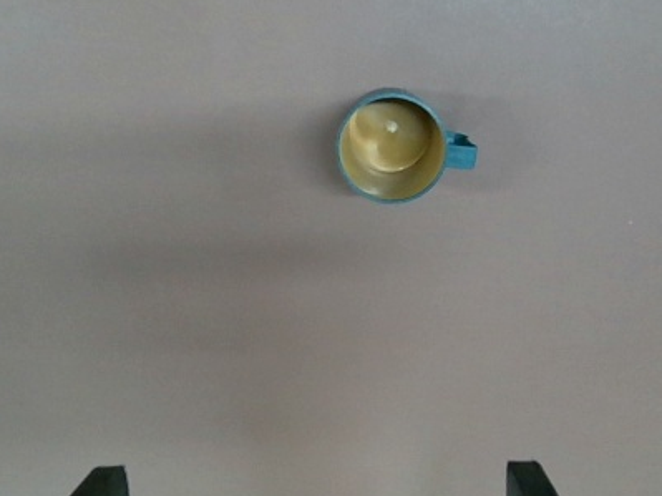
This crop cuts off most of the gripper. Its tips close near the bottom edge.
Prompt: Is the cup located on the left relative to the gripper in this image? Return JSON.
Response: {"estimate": false}

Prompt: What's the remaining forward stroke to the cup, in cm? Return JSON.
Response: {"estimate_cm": 41.8}

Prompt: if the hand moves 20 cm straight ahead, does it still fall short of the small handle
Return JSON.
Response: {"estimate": true}

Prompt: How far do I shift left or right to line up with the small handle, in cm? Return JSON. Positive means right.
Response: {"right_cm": 9.5}

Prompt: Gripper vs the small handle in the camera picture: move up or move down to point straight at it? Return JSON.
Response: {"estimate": "up"}

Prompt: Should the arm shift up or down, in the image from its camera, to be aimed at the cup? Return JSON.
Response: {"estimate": "up"}

